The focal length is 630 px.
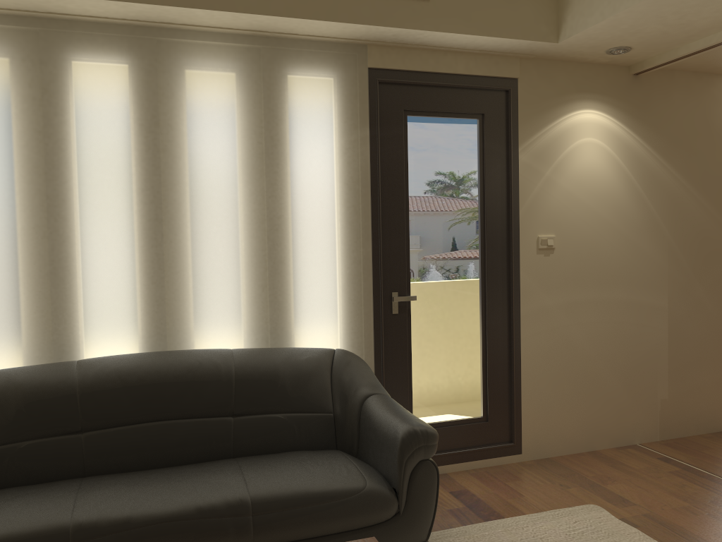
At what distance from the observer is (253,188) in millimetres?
3441

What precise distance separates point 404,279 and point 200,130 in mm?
1447

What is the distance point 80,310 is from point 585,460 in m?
3.20

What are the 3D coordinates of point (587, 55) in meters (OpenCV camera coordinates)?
(1.44, -1.36, 3.96)

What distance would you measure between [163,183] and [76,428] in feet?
4.22

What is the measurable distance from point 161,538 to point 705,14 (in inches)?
141

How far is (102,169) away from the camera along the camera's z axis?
10.5 ft

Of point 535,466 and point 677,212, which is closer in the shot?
point 535,466

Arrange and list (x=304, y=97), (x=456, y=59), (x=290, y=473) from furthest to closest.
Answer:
(x=456, y=59)
(x=304, y=97)
(x=290, y=473)

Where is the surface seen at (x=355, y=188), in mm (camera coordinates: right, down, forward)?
(-35, -477, 3629)

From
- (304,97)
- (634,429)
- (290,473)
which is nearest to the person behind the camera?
(290,473)

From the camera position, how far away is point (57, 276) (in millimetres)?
3145

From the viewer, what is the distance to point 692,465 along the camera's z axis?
395 centimetres

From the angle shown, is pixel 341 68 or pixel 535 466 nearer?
pixel 341 68

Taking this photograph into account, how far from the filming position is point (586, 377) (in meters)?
4.21

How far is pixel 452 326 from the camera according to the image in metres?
3.94

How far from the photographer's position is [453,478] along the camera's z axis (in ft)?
12.5

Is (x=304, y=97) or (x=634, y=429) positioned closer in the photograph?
(x=304, y=97)

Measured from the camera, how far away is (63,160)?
3.13 metres

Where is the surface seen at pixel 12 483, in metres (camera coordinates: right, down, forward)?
(-1.51, 0.92, 2.71)

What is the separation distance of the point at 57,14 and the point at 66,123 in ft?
1.71

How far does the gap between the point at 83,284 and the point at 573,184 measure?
3039mm

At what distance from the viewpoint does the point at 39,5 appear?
297cm
